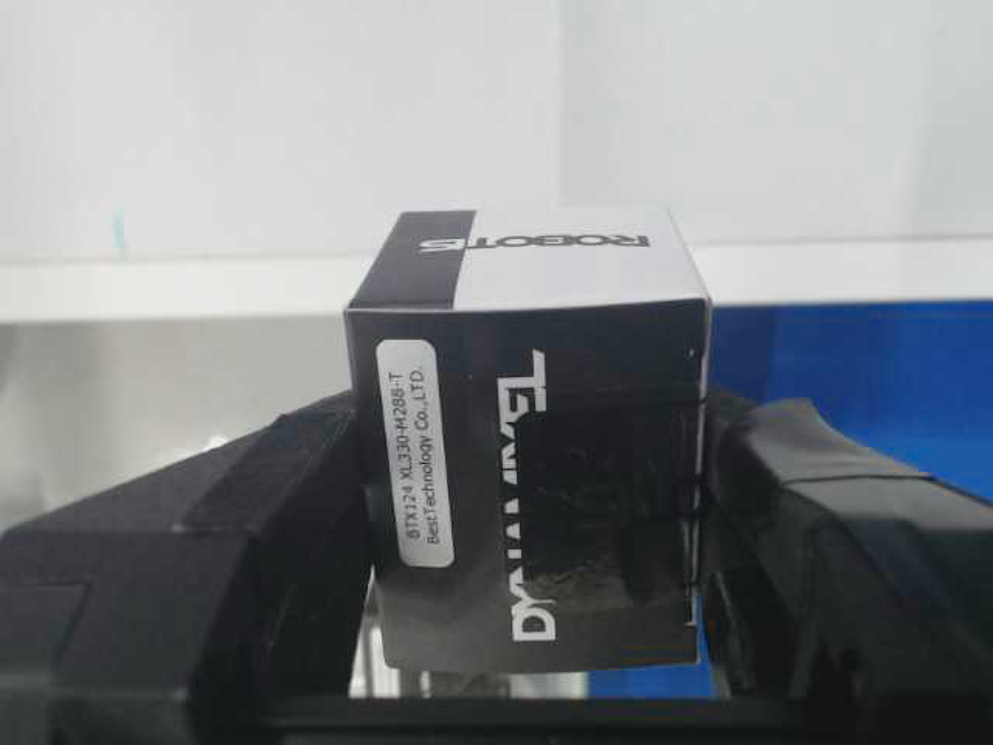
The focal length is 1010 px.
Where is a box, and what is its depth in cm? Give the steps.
Pixel: (529, 348)
Edge pixels: (360, 440), (700, 440)
Size in the image = 700 - 360 = 340 px
True size: about 4.4 cm
Depth = focal length * true size / size in the image = 1010 * 4.4 / 340 = 13.1 cm
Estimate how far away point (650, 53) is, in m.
0.235
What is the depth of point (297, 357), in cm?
34.7
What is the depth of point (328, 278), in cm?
25.4
